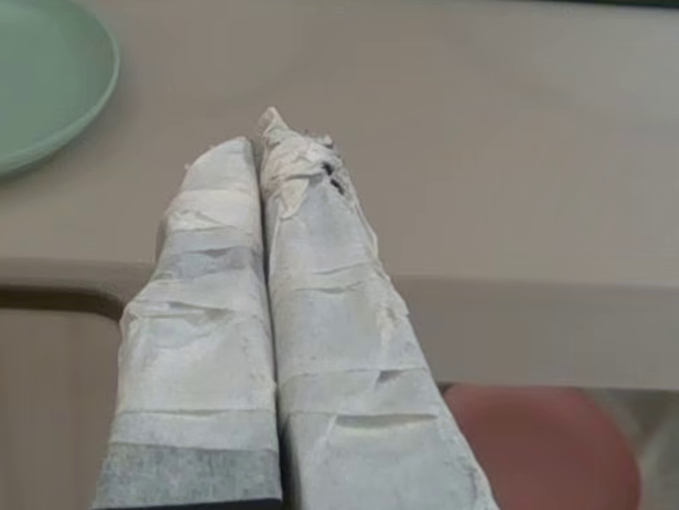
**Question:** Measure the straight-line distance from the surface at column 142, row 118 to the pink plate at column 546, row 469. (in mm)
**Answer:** 568

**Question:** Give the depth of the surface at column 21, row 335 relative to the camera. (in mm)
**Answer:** 423

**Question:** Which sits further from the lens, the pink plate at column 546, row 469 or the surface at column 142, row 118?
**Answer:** pink plate at column 546, row 469

